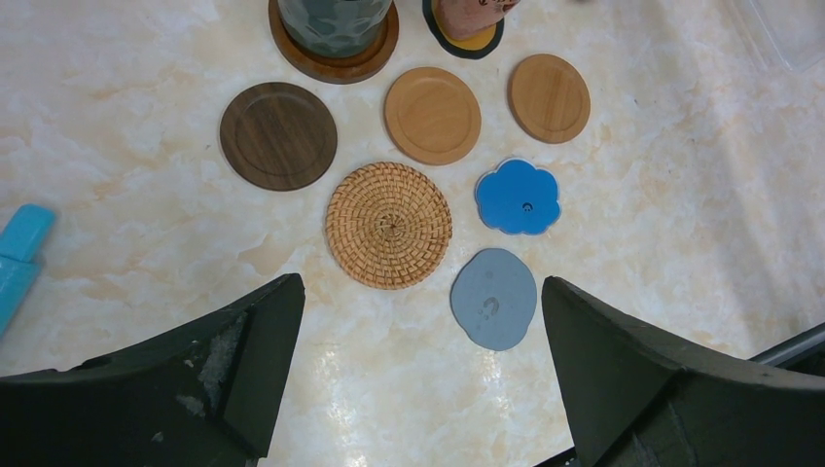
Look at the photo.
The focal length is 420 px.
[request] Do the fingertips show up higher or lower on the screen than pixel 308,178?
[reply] lower
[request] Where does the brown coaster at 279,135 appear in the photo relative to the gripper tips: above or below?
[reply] above
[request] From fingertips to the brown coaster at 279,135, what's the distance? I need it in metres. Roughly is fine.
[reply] approx. 0.24 m
